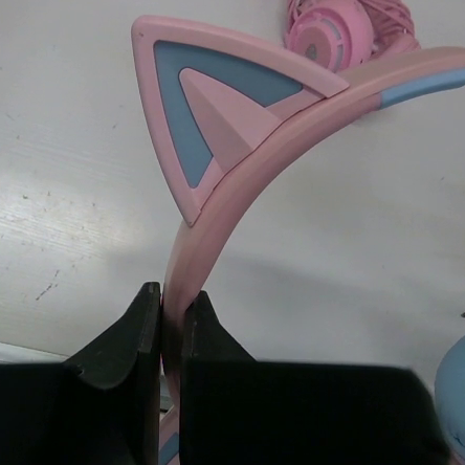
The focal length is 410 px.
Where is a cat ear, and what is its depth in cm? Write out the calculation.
Pixel: (218, 87)
Opposite edges: (147, 16), (259, 144)
Apparent span = √((259 - 147)² + (144 - 16)²) = 170 px
Actual span ≈ 4.1 cm
Distance from the camera = focal length · actual span / apparent span = 410 · 4.1 / 170 = 9.9 cm
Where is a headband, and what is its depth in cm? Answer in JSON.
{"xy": [237, 106], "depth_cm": 10.4}
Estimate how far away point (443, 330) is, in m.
0.566
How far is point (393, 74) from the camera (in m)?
0.097
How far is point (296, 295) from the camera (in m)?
0.523
